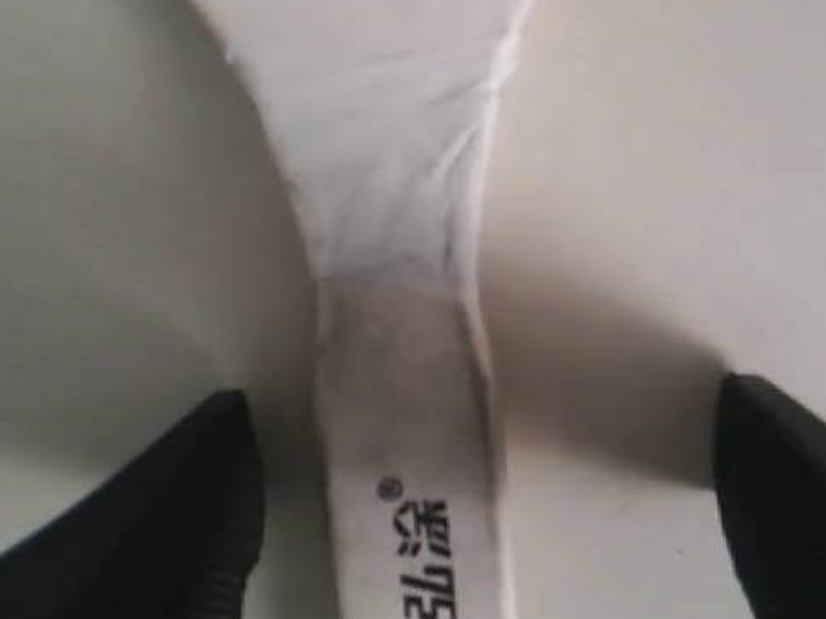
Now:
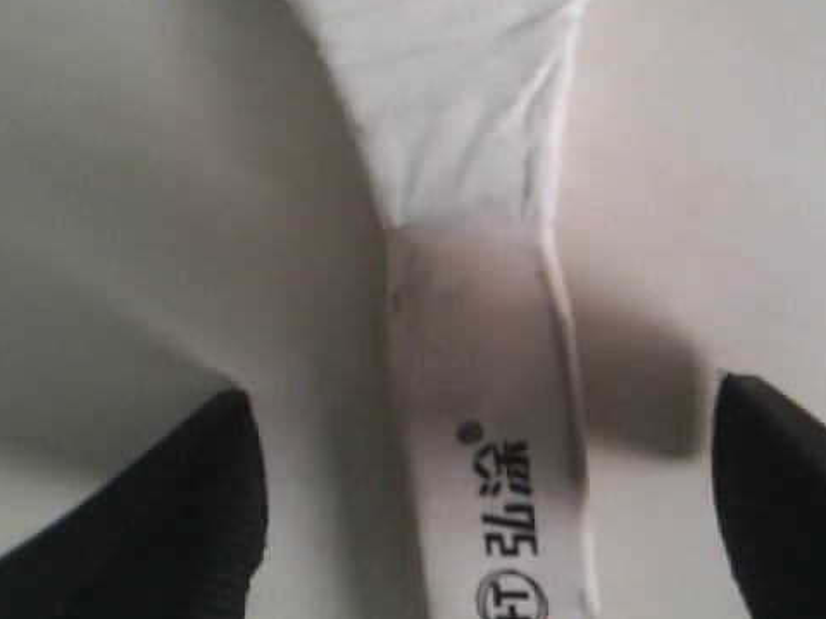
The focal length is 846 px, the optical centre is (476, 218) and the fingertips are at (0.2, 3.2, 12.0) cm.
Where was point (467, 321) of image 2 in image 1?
[390, 373]
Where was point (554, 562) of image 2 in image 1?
out of view
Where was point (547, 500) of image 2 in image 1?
[466, 565]
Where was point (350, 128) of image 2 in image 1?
[284, 184]
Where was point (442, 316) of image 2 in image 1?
[366, 368]
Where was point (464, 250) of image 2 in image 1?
[388, 304]
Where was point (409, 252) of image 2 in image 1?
[336, 303]
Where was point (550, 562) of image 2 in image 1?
out of view
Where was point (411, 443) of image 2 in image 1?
[333, 495]
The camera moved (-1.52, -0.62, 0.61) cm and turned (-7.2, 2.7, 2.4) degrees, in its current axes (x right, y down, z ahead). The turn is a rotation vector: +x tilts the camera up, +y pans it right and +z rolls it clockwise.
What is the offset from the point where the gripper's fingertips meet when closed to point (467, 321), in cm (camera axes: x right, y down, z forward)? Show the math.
Match in image 1: (390, 373)
Lens distortion: small
Corrected for the turn = (390, 373) rotated by (7.2, -2.7, -2.4) degrees = (355, 270)
Disparity in x = 355 - 467 = -112 px
Pixels from centre = 355 - 476 = -121 px
Depth = (focal length × move right - pixels from centre × move ahead) / disparity = (846 × (-1.52) - (-121) × 0.61) / (-112) = (-1285.92 - (-73.81)) / (-112) = -1212.11 / (-112) = 10.8 cm
Right of the camera = (x - centre x) × depth / focal length = (467 - 476) × 10.8 / 846 = -0.1 cm
Down from the camera = (y - centre y) × depth / focal length = (321 - 218) × 10.8 / 846 = 1.3 cm
Offset = (right, down, depth) - fingertips = (-0.1, 1.3, 10.8) - (0.2, 3.2, 12.0) = (-0.3, -1.9, -1.2) cm
Would the fingertips close on that exact spot? no
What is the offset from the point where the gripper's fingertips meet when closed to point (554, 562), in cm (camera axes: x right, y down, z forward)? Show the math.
Match in image 1: out of view, so can't triangulate
Estimated depth ≈ 12.1 cm
Right of the camera = (x - centre x) × depth / focal length = (554 - 476) × 12.1 / 846 = 1.1 cm
Down from the camera = (y - centre y) × depth / focal length = (562 - 218) × 12.1 / 846 = 4.9 cm
Offset = (right, down, depth) - fingertips = (1.1, 4.9, 12.1) - (0.2, 3.2, 12.0) = (0.9, 1.7, 0.1) cm
Would the fingertips close on that exact spot? maybe
